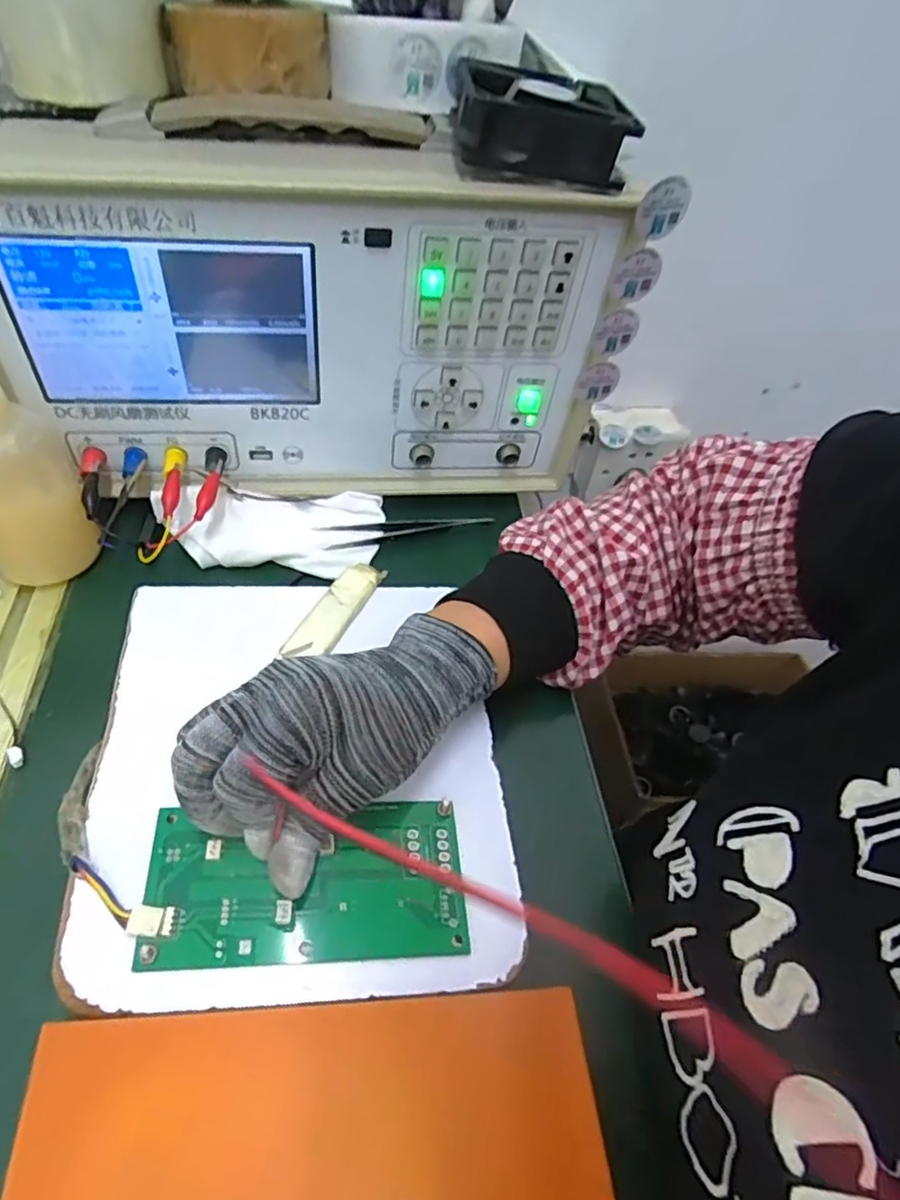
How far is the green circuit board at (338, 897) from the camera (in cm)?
26.9
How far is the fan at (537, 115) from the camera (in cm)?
30.2
